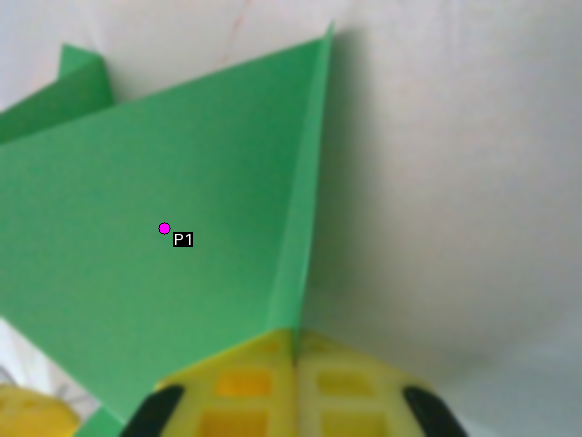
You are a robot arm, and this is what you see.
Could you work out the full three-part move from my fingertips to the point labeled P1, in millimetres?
left: 37, up: 25, forward: 20
